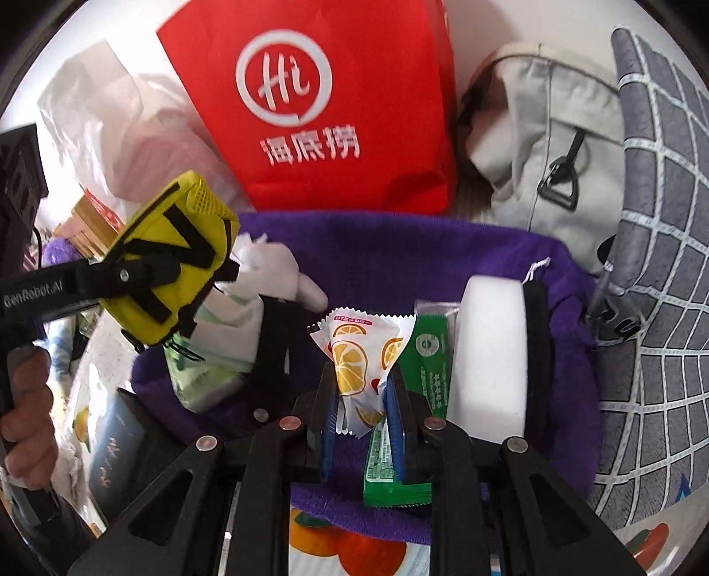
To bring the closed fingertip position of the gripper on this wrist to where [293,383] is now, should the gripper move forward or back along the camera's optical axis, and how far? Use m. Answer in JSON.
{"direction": "forward", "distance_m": 0.055}

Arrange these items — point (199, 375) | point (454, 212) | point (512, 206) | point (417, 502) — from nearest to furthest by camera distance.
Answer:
point (417, 502) → point (199, 375) → point (512, 206) → point (454, 212)

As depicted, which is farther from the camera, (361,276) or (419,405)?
(361,276)

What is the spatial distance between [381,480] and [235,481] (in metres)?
0.09

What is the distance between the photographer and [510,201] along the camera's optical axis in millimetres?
193

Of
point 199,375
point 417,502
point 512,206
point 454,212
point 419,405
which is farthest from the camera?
point 454,212

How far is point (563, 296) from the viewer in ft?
0.47

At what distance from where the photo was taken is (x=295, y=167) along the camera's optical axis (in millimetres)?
225

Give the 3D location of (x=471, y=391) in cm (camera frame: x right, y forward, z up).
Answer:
(4.5, 10.1, -3.7)

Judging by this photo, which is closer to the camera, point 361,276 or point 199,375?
point 199,375

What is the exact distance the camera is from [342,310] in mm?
131

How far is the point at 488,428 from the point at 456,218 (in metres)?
0.21

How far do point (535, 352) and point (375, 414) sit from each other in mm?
109

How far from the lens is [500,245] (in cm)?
18.3

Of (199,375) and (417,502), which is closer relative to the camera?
(417,502)

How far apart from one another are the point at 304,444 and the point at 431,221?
0.18 meters

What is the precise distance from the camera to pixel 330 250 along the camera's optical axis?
0.777ft

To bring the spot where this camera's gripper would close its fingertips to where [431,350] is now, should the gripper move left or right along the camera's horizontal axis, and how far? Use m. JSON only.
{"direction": "right", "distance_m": 0.045}

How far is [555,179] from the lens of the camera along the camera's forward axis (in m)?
0.15

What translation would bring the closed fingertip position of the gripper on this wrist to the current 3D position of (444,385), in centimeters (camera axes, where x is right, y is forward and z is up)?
(5.0, 2.5, -1.4)

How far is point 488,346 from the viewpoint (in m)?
0.11

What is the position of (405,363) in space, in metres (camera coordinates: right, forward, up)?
(0.028, 0.167, -0.039)

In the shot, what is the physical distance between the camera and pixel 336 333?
0.399ft

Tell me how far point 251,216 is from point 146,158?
15.0 centimetres

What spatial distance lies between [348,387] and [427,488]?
7.7 centimetres

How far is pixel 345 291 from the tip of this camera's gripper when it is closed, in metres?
0.10

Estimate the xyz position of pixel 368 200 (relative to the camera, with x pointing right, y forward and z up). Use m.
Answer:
(0.007, 0.233, 0.090)
